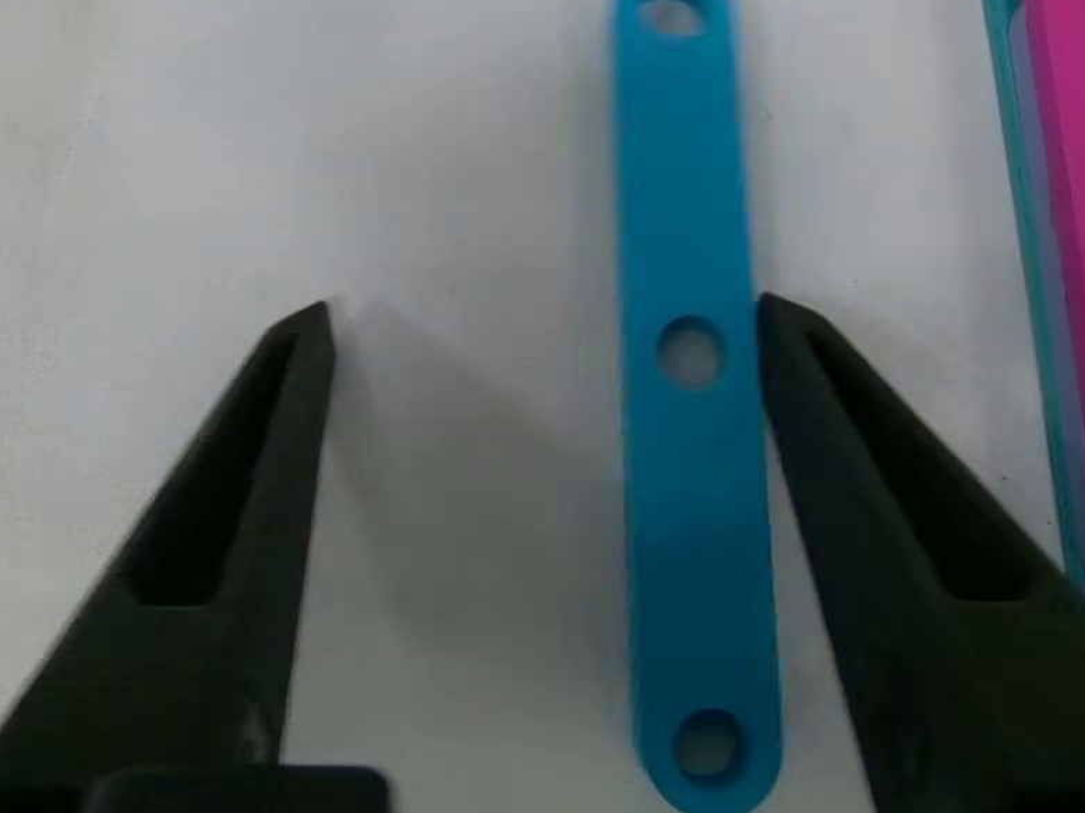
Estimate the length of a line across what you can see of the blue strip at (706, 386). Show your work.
Real span ≈ 1.8 cm
Opposite edges: (623, 391), (761, 384)
Apparent span = √((761 − 623)² + (391 − 384)²) = 138 px
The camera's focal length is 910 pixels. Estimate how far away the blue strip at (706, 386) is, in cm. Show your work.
Distance = focal length × real span / apparent span = 910 × 1.8 / 138 = 11.9 cm
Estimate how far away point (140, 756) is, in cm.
7.2
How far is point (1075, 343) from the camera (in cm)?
11.9
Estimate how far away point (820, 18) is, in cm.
13.8
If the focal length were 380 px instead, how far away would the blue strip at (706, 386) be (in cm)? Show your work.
Distance = focal length × real span / apparent span = 380 × 1.8 / 138 = 5.0 cm
